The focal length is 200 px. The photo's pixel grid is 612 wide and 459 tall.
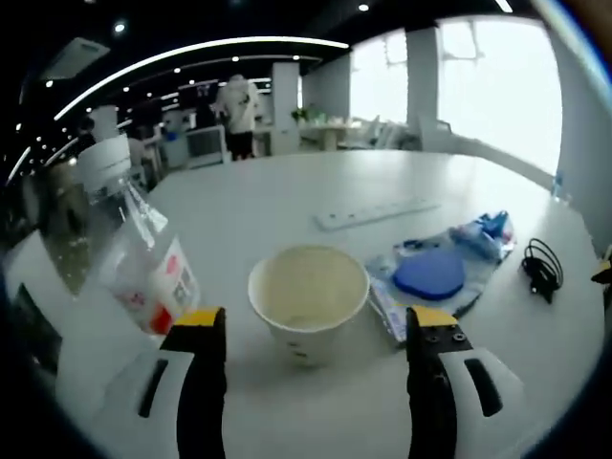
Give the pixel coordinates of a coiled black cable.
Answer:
(542, 268)

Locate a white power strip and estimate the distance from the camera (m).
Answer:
(379,212), 0.357 m

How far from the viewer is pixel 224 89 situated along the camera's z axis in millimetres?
1808

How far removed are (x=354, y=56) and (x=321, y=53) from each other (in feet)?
3.955

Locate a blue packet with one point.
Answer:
[490, 228]

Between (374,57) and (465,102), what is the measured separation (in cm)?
212.2

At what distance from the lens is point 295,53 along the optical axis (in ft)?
12.266

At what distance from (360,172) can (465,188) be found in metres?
0.350

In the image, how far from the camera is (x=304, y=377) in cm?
12.4

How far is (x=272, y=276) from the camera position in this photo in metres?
0.135

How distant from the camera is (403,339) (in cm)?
13.5

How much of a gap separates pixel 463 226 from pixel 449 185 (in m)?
0.331

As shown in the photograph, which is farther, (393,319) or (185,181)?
(185,181)

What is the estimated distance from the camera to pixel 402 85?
8.020 feet

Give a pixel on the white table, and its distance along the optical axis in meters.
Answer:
(287, 191), 0.445 meters

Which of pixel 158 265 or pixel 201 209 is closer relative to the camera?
pixel 158 265

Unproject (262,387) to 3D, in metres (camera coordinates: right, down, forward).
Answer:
(-0.039, 0.124, 0.113)

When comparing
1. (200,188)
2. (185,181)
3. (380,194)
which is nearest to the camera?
(380,194)

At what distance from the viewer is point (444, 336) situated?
69 mm

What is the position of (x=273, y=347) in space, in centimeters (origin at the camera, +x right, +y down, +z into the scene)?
(-3.4, 10.4, 14.6)

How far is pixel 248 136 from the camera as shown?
216.8 centimetres

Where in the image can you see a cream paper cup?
[307,296]

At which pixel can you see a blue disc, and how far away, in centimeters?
(432,274), 19.9 centimeters
